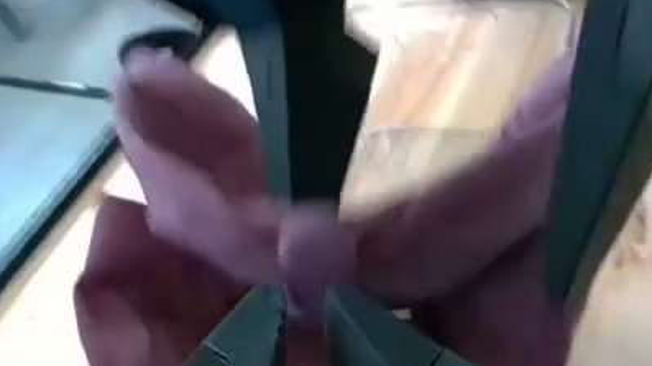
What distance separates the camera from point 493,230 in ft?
0.482

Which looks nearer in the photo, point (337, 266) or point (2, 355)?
point (337, 266)

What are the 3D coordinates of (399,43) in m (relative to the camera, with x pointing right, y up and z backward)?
(0.070, 0.136, -0.544)

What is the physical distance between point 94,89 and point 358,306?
269.1 centimetres

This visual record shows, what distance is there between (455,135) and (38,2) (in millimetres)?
3750

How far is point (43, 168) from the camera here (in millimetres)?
2187

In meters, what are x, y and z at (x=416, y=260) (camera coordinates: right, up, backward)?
(0.024, -0.021, -0.147)

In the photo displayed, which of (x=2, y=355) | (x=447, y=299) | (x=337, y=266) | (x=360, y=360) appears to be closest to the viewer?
(x=360, y=360)

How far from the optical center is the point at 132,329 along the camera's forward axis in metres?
0.180

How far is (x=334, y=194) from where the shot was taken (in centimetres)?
14.1

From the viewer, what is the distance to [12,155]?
230.5 centimetres

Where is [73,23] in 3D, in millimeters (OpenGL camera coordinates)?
(-1501, 947, -3059)

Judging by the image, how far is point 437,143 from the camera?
43.8cm

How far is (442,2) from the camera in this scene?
57.1 cm

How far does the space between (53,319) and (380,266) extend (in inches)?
14.88

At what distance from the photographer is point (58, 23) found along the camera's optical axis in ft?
10.215

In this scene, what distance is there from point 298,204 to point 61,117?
8.572ft

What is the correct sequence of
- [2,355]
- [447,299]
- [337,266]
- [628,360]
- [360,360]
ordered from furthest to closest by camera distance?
[2,355] → [628,360] → [447,299] → [337,266] → [360,360]

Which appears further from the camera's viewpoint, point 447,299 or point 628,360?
point 628,360

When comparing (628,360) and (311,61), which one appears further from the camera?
(628,360)

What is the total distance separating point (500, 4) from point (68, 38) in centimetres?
298.7

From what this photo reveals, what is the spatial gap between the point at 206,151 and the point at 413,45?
0.406 m

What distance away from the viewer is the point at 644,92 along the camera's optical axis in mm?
90
